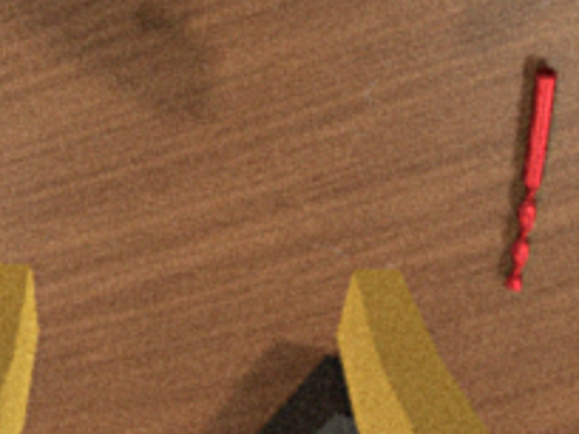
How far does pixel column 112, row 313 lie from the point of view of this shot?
Roughly 22.1 cm.
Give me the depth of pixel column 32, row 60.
Roughly 16.2 cm.
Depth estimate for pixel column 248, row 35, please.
Roughly 16.5 cm.
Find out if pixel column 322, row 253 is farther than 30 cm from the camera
Nope.
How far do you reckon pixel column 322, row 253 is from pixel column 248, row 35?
Roughly 7.2 cm.
